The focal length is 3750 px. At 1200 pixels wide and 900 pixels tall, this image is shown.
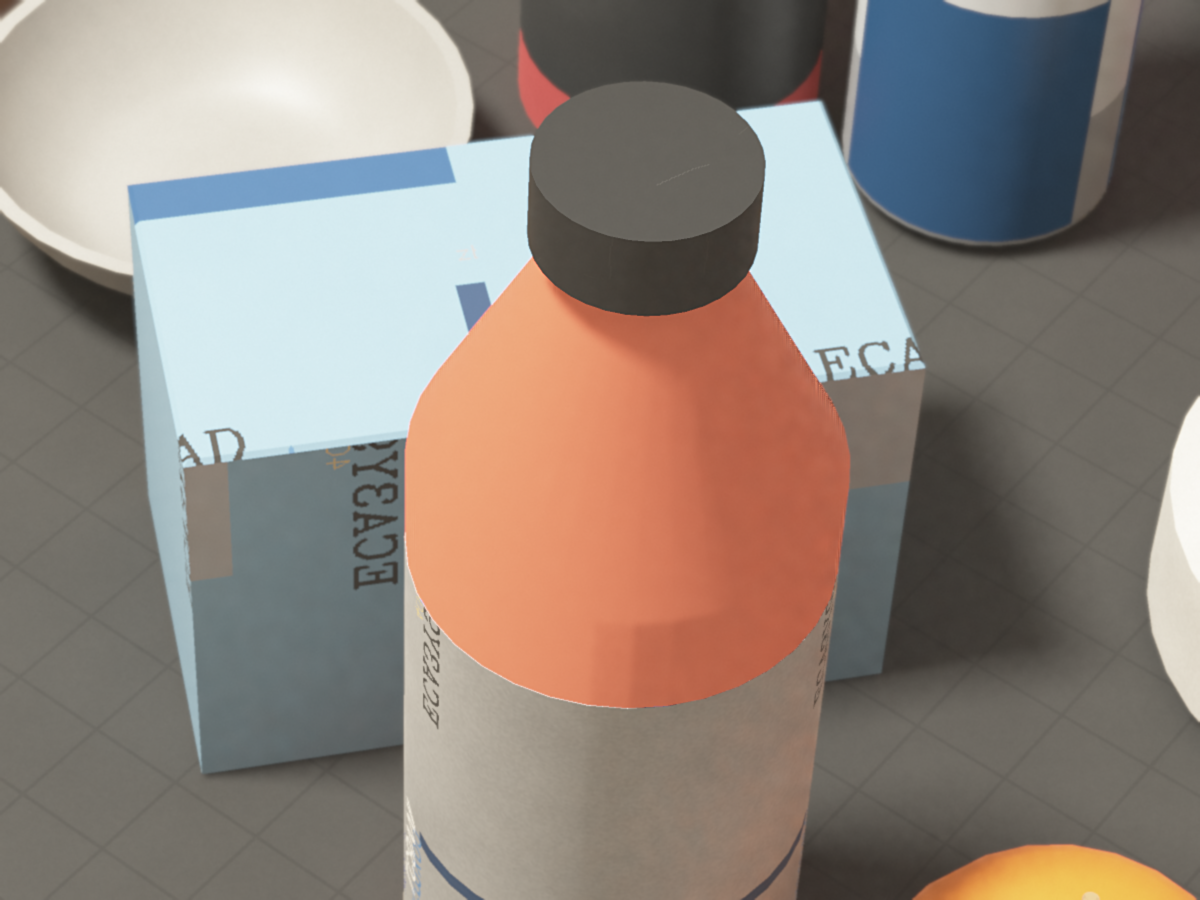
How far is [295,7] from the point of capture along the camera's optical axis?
73.8cm

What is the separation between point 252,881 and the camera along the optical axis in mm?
615

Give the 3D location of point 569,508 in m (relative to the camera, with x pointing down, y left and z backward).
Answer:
(0.008, 0.004, -0.488)

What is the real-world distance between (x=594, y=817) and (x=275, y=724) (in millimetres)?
113

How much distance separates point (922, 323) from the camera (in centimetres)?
71.0

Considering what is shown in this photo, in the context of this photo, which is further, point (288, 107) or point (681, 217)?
point (288, 107)

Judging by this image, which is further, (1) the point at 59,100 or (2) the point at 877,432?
(1) the point at 59,100

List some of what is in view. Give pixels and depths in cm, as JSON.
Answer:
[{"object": "bottle", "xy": [621, 538], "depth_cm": 48.9}]

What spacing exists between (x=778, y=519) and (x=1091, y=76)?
0.735 feet

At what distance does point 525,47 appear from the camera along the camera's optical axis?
737 mm

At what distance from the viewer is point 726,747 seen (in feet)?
1.70

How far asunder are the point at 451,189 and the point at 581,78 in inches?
4.34

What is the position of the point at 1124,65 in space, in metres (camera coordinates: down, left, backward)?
(-0.072, -0.098, -0.704)

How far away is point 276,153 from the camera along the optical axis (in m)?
0.73

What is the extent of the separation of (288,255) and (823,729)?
124 millimetres

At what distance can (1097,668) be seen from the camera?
0.65 meters

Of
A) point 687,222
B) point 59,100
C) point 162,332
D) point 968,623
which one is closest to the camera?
point 687,222

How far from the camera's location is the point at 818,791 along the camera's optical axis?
63.2 centimetres
